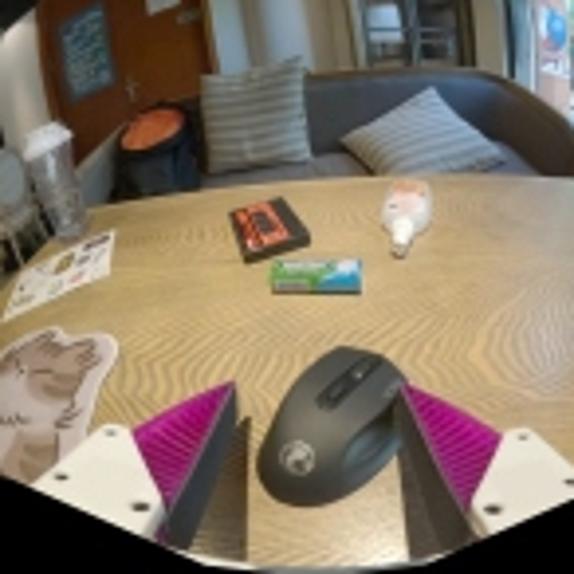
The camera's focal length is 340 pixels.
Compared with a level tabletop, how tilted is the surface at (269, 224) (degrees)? 0 deg
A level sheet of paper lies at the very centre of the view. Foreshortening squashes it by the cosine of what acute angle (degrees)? 52 deg
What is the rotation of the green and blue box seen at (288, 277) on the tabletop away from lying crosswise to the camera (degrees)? 14 deg
